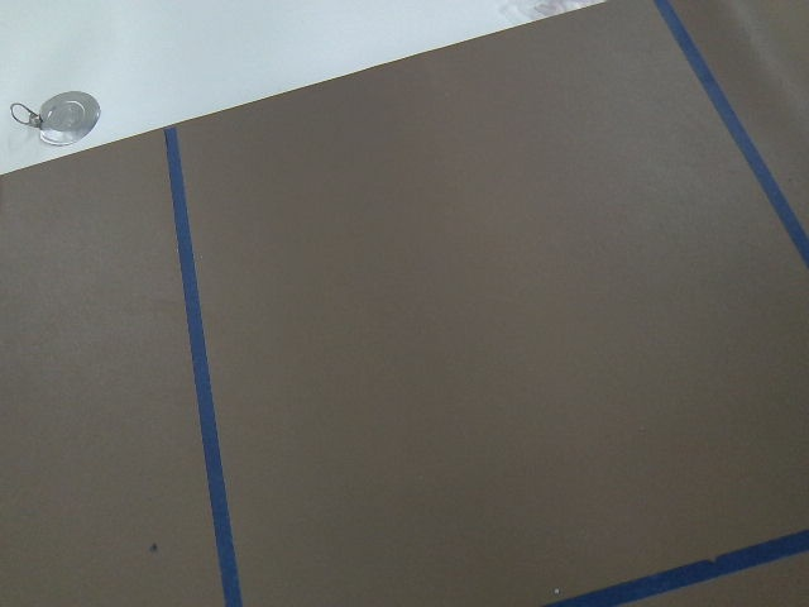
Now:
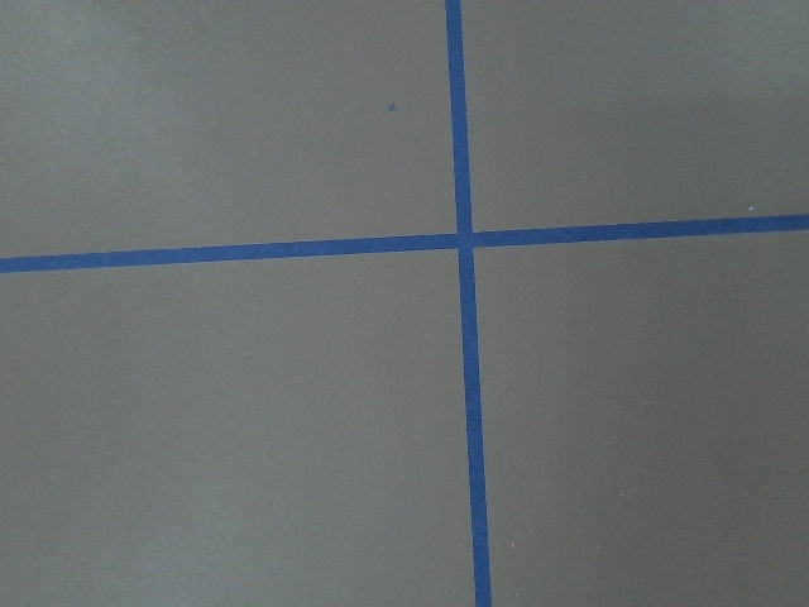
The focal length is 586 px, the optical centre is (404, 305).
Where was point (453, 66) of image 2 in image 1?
[219, 483]
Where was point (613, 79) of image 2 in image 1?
[384, 464]
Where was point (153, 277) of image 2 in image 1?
out of view
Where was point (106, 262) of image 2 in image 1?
out of view
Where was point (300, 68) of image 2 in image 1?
[63, 516]
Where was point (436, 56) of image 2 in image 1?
[201, 475]
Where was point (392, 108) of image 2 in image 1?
[160, 543]
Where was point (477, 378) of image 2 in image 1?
out of view
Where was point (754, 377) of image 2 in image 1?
out of view
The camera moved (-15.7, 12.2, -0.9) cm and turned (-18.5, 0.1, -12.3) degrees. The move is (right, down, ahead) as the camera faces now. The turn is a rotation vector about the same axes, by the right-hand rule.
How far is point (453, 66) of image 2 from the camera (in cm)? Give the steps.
In image 1: (219, 483)
Lens distortion: small
With the camera's turn undone = (219, 483) rotated by (18.5, -0.1, 12.3) degrees = (211, 248)
Shift in x = 211 − 453 = -242 px
Pixels from centre = 211 − 404 = -193 px
Depth = (focal length × move right − pixels from centre × move ahead) / shift = (586 × (-15.7) − (-193) × (-0.9)) / (-242) = (-9200.2 − 173.7) / (-242) = -9373.9 / (-242) = 38.7 cm
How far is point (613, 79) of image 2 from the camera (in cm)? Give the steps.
In image 1: (384, 464)
Lens distortion: small
With the camera's turn undone = (384, 464) rotated by (18.5, -0.1, 12.3) degrees = (371, 265)
Shift in x = 371 − 613 = -242 px
Pixels from centre = 371 − 404 = -33 px
Depth = (focal length × move right − pixels from centre × move ahead) / shift = (586 × (-15.7) − (-33) × (-0.9)) / (-242) = (-9200.2 − 29.7) / (-242) = -9229.9 / (-242) = 38.1 cm
